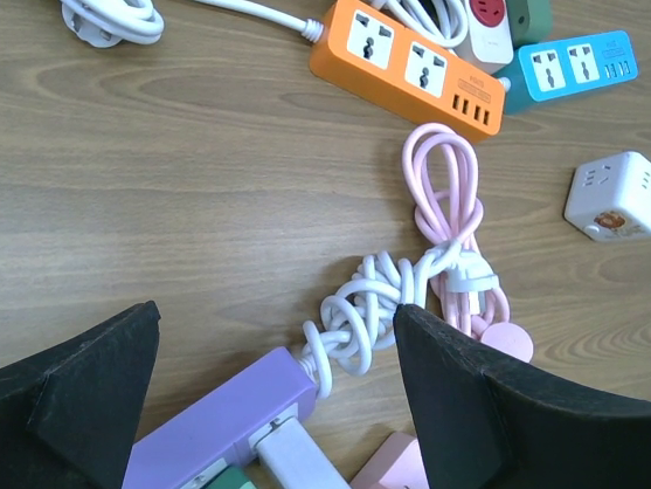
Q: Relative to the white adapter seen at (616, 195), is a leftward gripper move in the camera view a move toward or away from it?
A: away from
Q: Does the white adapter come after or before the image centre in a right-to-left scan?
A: before
